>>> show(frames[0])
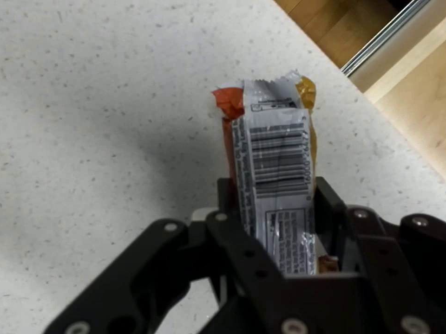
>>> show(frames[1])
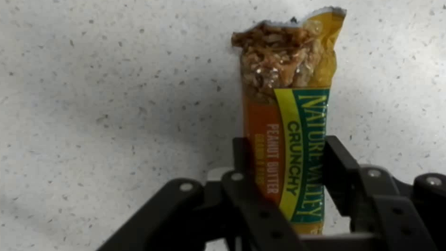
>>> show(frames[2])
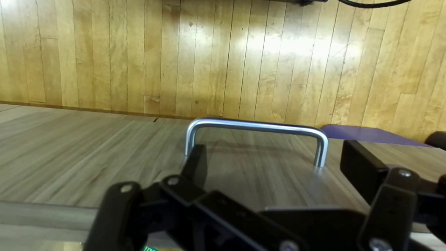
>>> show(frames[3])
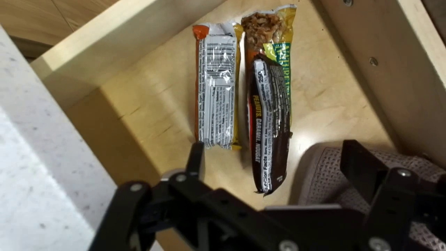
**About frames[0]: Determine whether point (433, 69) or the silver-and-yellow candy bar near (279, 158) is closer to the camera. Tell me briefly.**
Looks like the silver-and-yellow candy bar near (279, 158).

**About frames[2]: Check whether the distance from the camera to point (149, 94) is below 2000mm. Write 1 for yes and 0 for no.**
1

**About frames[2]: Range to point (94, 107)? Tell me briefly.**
933mm, roughly.

